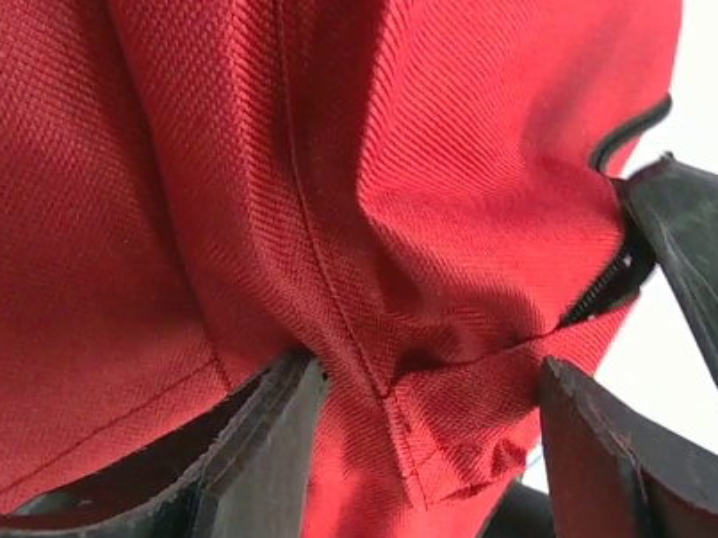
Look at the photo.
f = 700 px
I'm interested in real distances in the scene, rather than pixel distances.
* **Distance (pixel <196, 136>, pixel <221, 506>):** 6 centimetres.
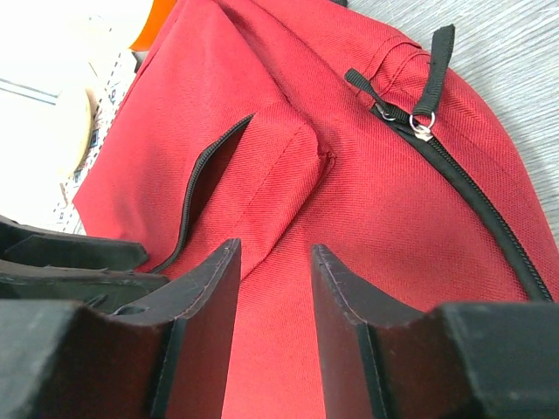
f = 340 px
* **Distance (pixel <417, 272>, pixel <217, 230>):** 11 centimetres.
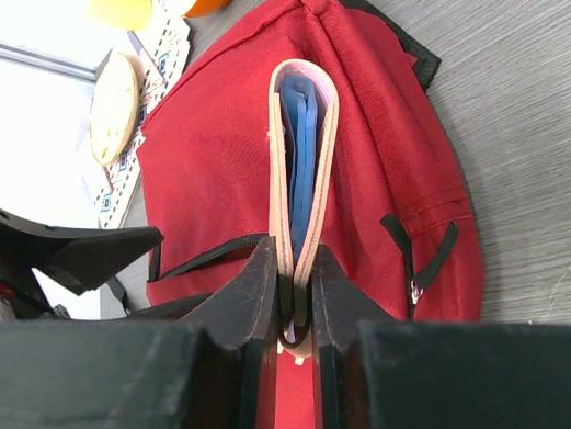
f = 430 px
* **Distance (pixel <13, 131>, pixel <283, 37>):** 76 centimetres.
